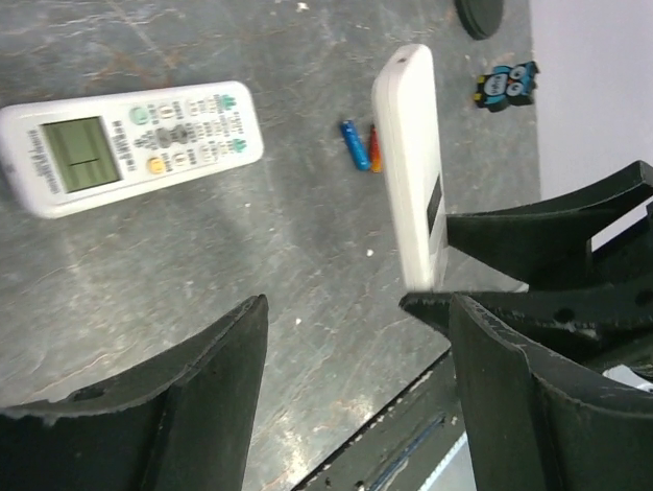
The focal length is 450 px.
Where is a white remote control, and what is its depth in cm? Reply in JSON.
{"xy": [92, 150], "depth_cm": 20.8}
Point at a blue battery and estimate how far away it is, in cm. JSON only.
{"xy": [349, 134], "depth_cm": 36.7}
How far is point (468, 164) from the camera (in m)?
0.548
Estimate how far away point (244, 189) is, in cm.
29.8
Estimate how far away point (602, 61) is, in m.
0.701
